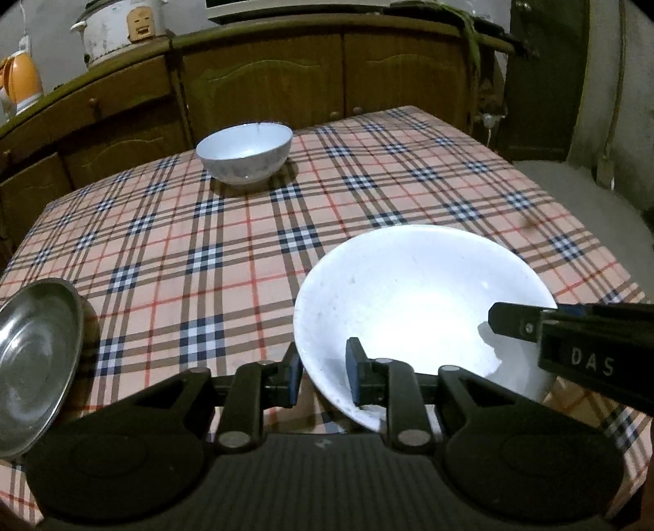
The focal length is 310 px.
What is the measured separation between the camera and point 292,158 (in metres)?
0.439

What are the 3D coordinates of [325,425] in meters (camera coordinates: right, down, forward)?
(0.000, 0.091, 0.176)

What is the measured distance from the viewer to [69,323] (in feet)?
0.705

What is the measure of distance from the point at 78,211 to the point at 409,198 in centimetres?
53.7

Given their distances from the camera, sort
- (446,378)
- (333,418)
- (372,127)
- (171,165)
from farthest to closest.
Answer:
(372,127)
(171,165)
(333,418)
(446,378)

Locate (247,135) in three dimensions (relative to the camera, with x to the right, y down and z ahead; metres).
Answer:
(-0.113, -0.207, 0.395)

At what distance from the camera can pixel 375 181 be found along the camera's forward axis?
388 millimetres

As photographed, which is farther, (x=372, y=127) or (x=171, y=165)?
(x=372, y=127)

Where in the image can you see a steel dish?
[37,360]

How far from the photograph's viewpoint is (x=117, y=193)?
0.416m

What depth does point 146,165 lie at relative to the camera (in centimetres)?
48.3

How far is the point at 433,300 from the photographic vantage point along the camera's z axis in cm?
19.7

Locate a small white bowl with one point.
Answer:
(245, 153)

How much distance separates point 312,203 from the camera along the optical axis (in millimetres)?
350

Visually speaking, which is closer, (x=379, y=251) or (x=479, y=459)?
(x=479, y=459)

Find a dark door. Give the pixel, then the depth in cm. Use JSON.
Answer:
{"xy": [544, 74], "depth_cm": 105.9}

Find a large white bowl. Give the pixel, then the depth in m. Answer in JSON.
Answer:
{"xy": [417, 302], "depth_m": 0.199}

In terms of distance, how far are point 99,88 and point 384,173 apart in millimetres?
652

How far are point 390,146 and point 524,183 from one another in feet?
0.752

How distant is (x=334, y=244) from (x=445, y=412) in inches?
9.02

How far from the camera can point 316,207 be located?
344 mm
